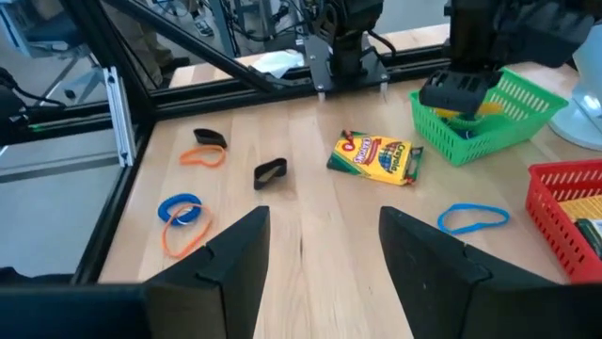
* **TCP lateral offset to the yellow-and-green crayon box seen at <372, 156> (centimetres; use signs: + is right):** 8.5
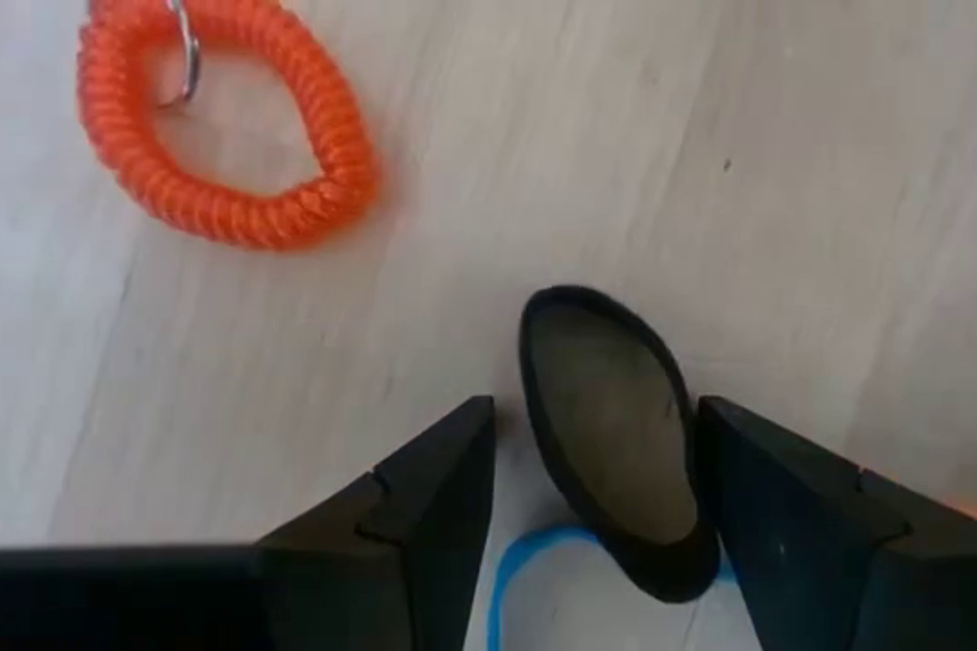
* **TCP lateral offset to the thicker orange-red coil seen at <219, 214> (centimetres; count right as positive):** -6.8
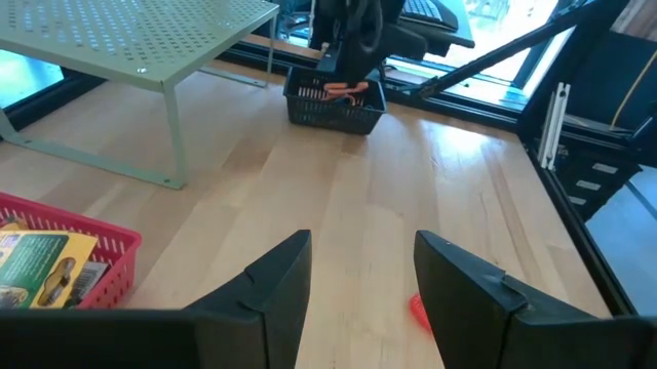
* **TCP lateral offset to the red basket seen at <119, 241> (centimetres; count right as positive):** -17.7
